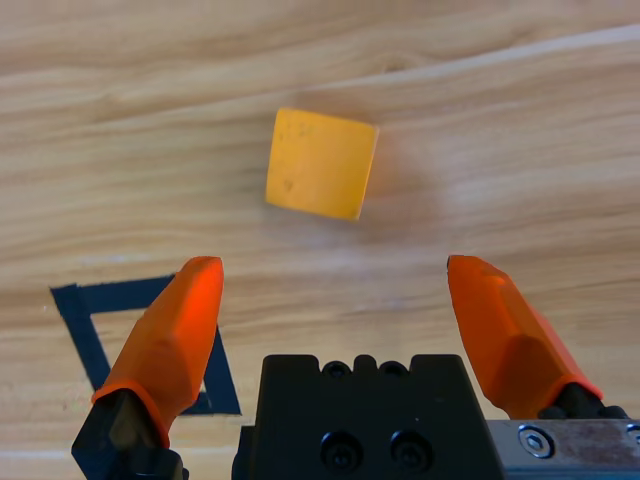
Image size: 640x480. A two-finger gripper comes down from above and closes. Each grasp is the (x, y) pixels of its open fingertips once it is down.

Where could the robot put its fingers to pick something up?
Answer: [[261, 143], [392, 170]]

